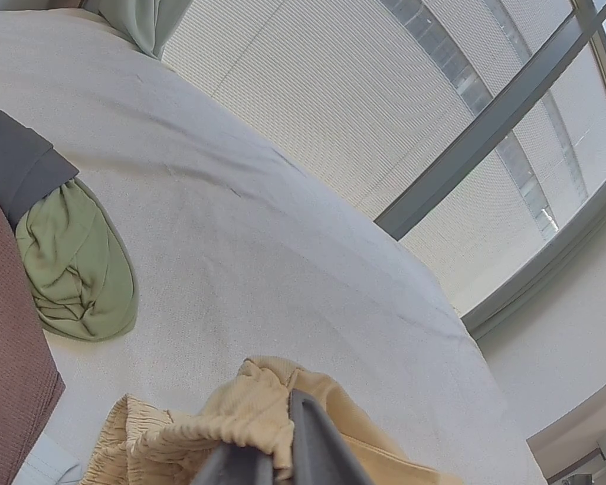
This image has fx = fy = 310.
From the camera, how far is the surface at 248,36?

Maybe 97.6 cm.

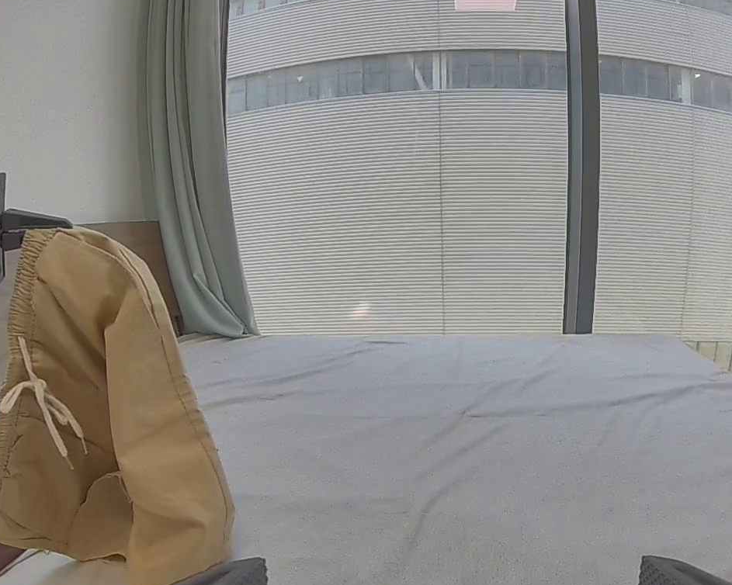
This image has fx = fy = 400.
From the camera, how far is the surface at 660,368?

Maybe 90.5 cm.

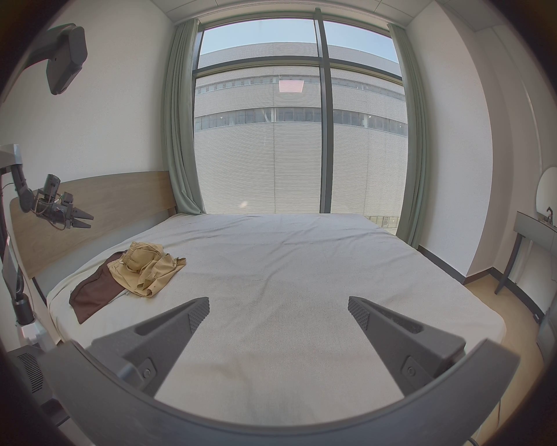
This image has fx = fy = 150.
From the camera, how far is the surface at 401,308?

Maybe 33.6 cm.

